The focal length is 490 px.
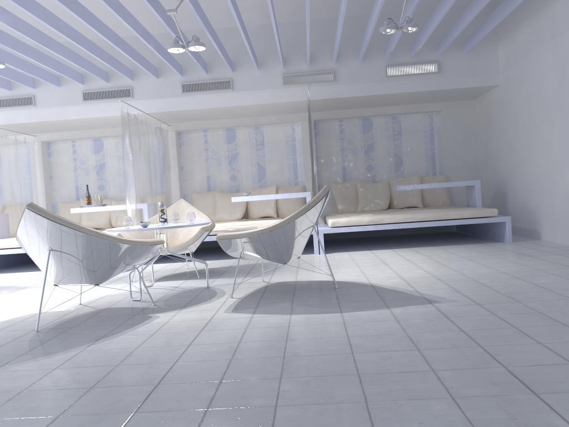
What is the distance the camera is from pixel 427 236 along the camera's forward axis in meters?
7.08

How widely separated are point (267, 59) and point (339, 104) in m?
1.23

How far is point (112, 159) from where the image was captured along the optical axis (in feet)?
26.6

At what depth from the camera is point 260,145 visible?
798 cm

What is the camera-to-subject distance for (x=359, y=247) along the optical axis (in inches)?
245

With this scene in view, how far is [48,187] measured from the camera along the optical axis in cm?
809

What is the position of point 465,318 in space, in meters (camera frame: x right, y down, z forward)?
(0.93, 0.54, 2.52)

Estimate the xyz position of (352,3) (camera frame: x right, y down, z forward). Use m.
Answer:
(0.86, -2.65, 6.20)

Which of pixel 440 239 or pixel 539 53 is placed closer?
pixel 539 53

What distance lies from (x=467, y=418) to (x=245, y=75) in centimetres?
597

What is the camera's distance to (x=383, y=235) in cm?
772

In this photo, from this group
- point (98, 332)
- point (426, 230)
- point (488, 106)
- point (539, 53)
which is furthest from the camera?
point (426, 230)

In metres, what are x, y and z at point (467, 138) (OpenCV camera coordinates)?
(2.83, -1.15, 7.61)

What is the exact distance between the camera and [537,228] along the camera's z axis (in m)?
5.78

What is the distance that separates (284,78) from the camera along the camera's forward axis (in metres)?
7.45

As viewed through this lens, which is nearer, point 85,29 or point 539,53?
point 539,53

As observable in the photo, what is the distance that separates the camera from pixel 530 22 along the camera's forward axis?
5615 millimetres

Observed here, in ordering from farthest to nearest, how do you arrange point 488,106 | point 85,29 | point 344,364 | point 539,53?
point 488,106
point 85,29
point 539,53
point 344,364

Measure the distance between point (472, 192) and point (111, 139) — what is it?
5.64 meters

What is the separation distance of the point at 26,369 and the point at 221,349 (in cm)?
86

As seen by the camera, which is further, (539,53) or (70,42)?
(70,42)

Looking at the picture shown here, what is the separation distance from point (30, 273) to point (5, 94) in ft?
9.10

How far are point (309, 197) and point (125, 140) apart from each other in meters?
2.42
